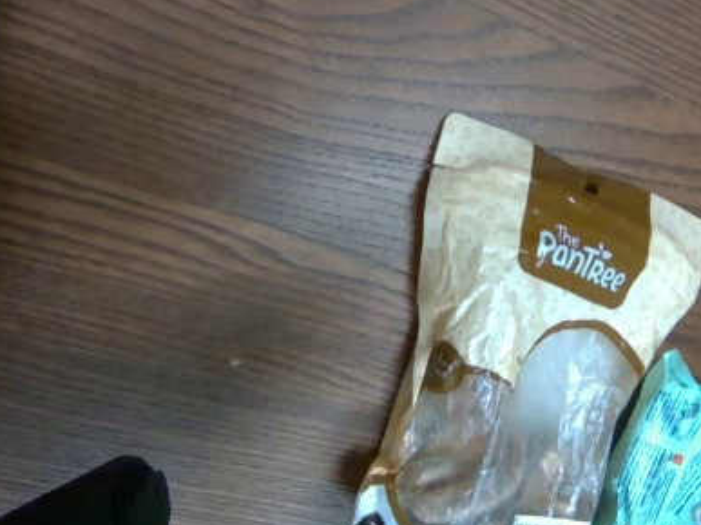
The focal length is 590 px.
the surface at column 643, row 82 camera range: 11 inches.
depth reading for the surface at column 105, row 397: 10 inches.
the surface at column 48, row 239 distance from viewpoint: 10 inches.
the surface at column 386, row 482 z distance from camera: 10 inches.
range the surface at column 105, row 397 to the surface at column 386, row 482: 5 inches.
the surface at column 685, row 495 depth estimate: 11 inches.
